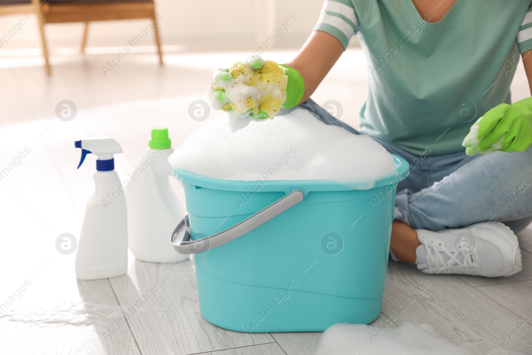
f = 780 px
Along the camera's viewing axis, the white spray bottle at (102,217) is 1.43 meters out.
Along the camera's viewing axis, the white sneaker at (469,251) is 1.46 meters out.
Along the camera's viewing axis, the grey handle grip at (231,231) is 1.19 meters out.
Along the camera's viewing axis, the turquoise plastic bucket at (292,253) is 1.22 meters out.
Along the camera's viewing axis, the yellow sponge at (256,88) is 1.15 meters out.
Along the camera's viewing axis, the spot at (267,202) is 1.20 meters out.
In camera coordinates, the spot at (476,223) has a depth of 1.50 meters.
